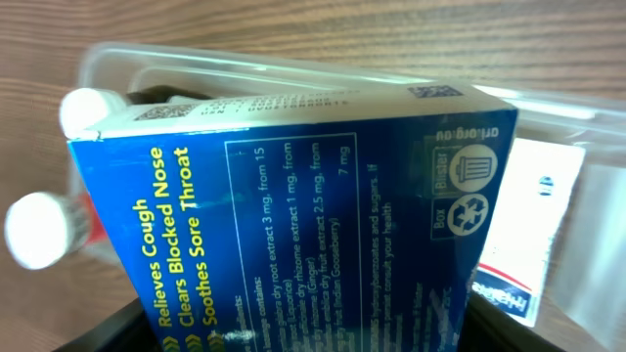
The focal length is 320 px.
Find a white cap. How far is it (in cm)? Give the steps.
Position in the image: (88, 104)
Edge pixels: (60, 122), (112, 91)
Apparent size = √((112 − 60)² + (122 − 91)²) = 61 px
Actual size ≈ 3.5 cm
Depth = focal length × actual size / apparent size = 320 × 3.5 / 61 = 18.4 cm
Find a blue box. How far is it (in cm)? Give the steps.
Position in the image: (296, 248)
Edge pixels: (101, 218), (490, 216)
Apparent size = √((490 − 101)² + (218 − 216)²) = 389 px
Actual size ≈ 7.3 cm
Depth = focal length × actual size / apparent size = 320 × 7.3 / 389 = 6.0 cm
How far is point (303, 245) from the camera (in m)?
0.060
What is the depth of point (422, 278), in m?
0.063
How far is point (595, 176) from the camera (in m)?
0.207
